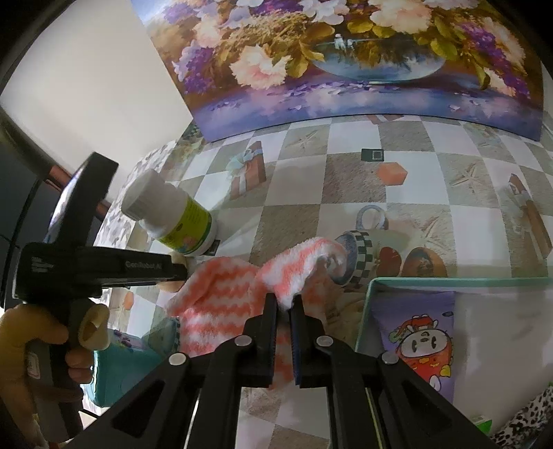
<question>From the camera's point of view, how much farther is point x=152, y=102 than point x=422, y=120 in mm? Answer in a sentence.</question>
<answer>Measured from the camera, point x=152, y=102 sits behind point x=422, y=120 by 179 mm.</answer>
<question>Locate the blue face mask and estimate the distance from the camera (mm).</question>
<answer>There isn't a blue face mask in this view.</answer>
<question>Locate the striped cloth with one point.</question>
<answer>x=241, y=294</answer>
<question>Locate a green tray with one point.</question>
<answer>x=373, y=283</answer>
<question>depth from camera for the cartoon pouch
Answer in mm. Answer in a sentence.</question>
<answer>From the lens, the cartoon pouch is about 99 mm away.</answer>
